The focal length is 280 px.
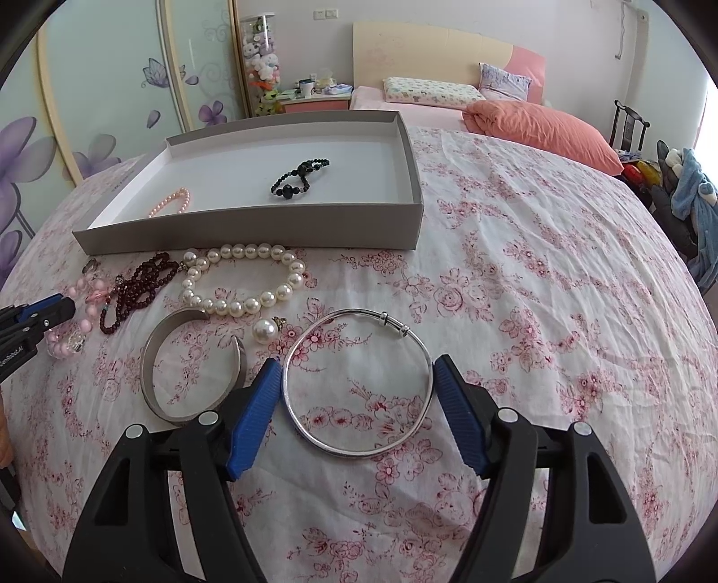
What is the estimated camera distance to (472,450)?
0.224 feet

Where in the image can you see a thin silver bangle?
(359, 386)

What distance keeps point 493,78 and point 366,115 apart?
193.5 cm

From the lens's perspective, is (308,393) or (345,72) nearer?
(308,393)

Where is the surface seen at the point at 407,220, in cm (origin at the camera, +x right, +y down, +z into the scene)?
(2.8, -3.9, 15.0)

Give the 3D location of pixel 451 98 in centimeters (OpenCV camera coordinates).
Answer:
(56.1, -115.7, 130.0)

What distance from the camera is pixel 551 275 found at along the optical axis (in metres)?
0.158

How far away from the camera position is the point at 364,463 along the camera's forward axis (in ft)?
0.317

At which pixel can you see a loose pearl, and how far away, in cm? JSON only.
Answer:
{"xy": [264, 331], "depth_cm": 12.7}

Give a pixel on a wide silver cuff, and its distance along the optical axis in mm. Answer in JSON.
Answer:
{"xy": [188, 363], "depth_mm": 123}

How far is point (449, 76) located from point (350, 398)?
221.7 centimetres

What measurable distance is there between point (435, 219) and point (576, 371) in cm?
14.1

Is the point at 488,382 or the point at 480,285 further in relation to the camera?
the point at 480,285

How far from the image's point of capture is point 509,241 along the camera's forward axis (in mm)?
178

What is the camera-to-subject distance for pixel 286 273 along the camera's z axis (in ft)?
0.526

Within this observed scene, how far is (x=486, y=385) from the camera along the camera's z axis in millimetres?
115

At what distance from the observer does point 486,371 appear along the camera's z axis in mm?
120

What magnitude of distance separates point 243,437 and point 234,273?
0.115m

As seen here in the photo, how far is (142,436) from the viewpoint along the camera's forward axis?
5.7 centimetres

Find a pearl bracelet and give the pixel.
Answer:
(242, 280)
